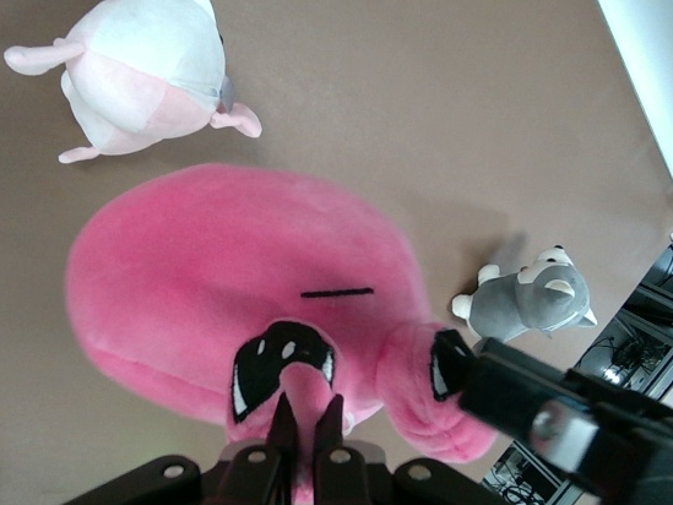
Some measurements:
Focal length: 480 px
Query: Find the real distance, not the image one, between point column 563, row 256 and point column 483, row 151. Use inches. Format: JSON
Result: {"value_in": 8.7}
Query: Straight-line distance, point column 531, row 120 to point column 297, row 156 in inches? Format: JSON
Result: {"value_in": 15.2}
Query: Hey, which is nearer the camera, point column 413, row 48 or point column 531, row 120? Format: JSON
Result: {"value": "point column 413, row 48"}
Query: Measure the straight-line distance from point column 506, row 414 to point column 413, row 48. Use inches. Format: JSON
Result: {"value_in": 19.8}
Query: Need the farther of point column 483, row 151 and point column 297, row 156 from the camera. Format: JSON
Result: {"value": "point column 483, row 151"}
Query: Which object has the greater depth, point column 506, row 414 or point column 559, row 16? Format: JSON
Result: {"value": "point column 559, row 16"}
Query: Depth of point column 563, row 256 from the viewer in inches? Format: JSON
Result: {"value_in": 29.7}
